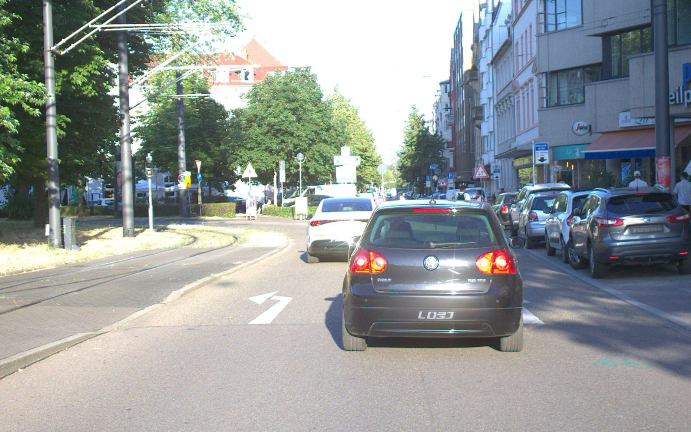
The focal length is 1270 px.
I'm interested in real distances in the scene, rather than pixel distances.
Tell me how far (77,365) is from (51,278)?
12643 millimetres

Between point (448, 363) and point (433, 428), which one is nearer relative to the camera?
point (433, 428)

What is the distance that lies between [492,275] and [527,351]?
2.52 feet

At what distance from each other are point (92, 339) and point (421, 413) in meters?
5.50

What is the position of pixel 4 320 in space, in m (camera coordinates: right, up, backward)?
(-4.19, -1.28, -15.57)

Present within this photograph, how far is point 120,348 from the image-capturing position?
13024 millimetres

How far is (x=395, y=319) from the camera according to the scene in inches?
441

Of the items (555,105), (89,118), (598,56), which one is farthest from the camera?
(555,105)

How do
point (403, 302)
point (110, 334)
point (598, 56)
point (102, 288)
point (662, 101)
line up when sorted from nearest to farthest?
point (403, 302) < point (110, 334) < point (102, 288) < point (662, 101) < point (598, 56)

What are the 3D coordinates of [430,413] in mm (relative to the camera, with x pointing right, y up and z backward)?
(606, -1397, -9041)

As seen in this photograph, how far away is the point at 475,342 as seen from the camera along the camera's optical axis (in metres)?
11.2

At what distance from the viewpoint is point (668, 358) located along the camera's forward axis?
39.2 ft

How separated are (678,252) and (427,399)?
13.1 meters

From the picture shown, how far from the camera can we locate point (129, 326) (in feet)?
50.4

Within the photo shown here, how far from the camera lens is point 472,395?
9815mm

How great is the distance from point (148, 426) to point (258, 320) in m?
7.01

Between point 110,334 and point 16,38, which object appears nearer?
point 110,334

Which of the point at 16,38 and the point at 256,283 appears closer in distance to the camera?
the point at 256,283

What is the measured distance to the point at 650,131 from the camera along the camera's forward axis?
48.6 m

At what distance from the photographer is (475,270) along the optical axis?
1124 cm

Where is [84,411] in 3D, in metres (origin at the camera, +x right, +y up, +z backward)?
(-1.91, -1.42, -9.29)

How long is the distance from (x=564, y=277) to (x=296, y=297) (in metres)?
6.64

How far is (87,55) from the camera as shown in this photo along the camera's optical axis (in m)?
37.4
